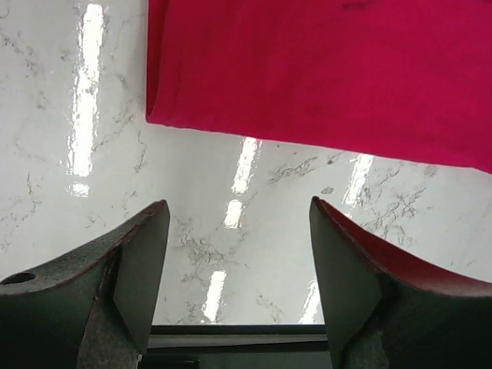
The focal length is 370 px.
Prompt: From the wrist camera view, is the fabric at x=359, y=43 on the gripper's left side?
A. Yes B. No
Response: B. No

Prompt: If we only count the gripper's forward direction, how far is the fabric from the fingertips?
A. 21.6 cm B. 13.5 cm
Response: B. 13.5 cm

